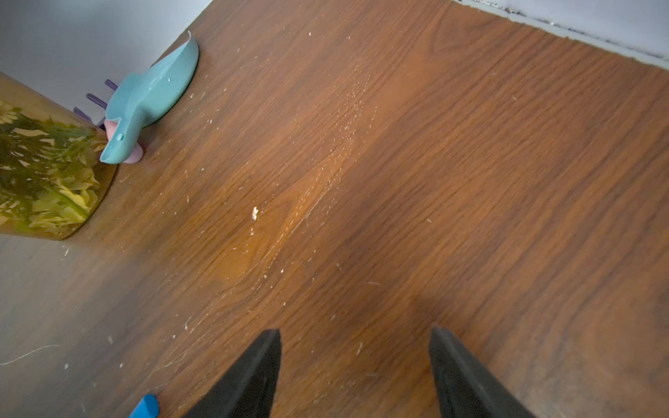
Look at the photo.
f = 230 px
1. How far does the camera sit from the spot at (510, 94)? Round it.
6 in.
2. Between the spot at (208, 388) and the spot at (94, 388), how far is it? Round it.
5 in.
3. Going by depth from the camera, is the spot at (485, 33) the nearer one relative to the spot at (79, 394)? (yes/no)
Yes.
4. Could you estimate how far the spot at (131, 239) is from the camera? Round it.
10 in.
